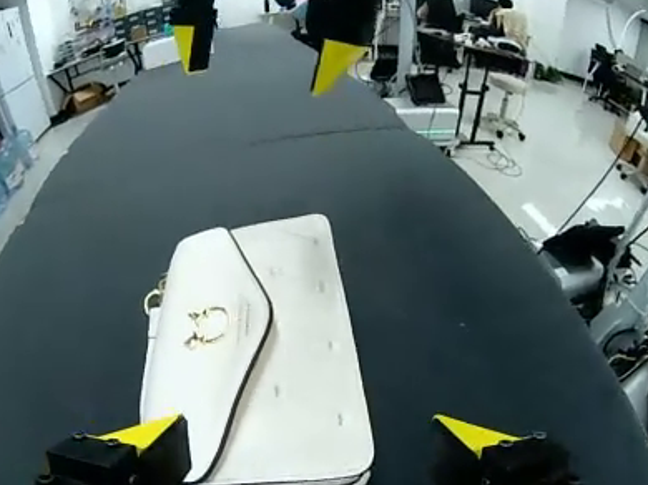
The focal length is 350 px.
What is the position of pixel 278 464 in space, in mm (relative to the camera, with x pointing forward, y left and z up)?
(143, 21, -105)

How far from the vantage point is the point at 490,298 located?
0.967 ft

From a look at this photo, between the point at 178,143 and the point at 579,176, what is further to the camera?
the point at 579,176

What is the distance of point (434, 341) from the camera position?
26.3 cm

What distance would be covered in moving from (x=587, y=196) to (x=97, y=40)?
233.01 inches

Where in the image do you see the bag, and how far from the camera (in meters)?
[266, 354], 0.193 meters

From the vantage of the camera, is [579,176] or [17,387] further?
[579,176]

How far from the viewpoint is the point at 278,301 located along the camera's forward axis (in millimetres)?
222

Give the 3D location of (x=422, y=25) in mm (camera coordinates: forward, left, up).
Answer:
(2170, -728, 1628)

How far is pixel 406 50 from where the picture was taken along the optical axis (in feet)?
6.326

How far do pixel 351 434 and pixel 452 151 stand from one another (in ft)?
7.345

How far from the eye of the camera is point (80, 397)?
218 mm

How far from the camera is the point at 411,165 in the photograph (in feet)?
1.551

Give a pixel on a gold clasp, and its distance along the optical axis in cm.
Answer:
(208, 324), 21.0 cm

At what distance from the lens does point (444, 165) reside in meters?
0.476

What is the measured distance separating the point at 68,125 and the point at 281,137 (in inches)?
183.92

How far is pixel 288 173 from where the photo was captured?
1.491 feet

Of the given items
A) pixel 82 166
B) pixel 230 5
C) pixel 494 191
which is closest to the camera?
pixel 82 166

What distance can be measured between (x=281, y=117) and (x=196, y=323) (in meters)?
0.493
